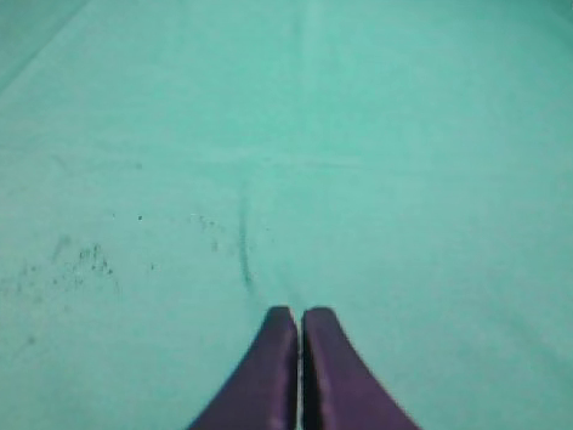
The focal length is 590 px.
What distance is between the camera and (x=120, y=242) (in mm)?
347

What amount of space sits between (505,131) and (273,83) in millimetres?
185

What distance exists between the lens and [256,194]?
1.230 feet

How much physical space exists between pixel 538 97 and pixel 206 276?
299 millimetres

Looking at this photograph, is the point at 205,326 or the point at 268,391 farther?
the point at 205,326

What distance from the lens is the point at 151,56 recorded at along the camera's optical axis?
0.527 meters

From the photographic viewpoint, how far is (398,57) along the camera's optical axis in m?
0.512

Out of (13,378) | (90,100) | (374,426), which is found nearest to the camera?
(374,426)

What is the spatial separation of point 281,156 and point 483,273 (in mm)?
157

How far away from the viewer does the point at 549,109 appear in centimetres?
44.2

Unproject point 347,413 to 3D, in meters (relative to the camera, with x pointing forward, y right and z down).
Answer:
(0.080, 0.008, 0.026)

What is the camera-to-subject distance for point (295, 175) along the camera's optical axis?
389mm

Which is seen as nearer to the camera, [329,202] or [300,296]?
[300,296]

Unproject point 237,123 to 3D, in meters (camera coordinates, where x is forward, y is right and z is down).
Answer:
(0.440, -0.037, -0.068)

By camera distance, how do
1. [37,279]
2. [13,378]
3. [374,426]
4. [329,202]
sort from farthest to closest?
[329,202] → [37,279] → [13,378] → [374,426]

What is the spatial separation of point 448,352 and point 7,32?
0.512 meters

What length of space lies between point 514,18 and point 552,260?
333 mm

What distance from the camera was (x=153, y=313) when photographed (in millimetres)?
306

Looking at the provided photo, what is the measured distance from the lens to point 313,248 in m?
0.337

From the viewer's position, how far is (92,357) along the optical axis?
0.945 feet

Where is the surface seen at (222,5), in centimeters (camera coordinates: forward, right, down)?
(61.3, -6.7, -21.9)

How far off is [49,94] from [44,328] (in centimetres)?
24.6
